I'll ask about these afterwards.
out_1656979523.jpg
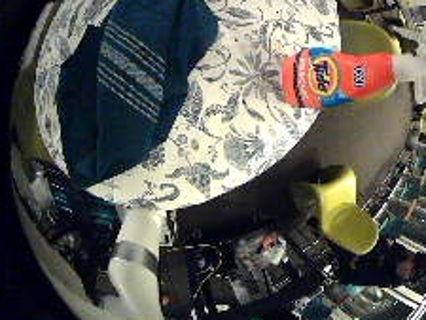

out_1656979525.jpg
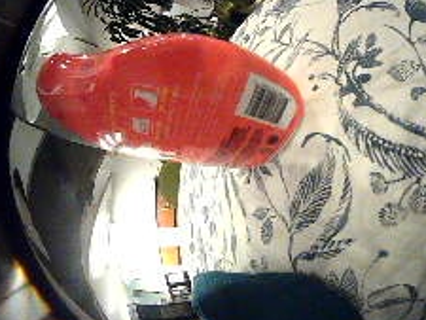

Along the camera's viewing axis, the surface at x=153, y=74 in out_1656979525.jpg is 2.5 inches out.
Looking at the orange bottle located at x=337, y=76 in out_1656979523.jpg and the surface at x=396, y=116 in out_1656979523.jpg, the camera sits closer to the orange bottle located at x=337, y=76 in out_1656979523.jpg.
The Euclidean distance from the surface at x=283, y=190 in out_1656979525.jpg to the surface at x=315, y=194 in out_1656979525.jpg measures 1.3 inches.
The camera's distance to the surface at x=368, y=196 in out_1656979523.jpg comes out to 66.8 inches.
